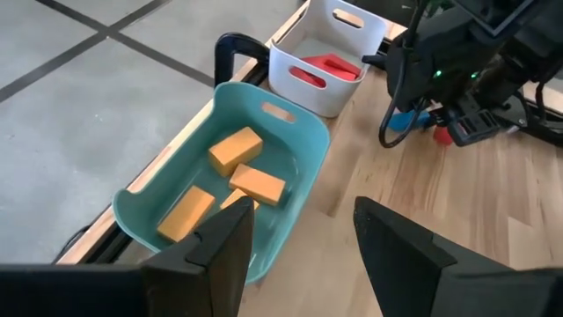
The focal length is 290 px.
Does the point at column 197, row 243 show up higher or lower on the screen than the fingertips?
Lower
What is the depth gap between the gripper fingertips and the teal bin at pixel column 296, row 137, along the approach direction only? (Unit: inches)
Roughly 9.8 inches
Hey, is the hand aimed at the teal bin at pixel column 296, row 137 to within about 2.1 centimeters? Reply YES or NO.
NO
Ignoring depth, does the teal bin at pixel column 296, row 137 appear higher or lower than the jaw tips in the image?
Higher
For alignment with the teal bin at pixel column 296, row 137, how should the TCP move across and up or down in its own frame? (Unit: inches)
Right: 0.2 inches / down: 1.5 inches
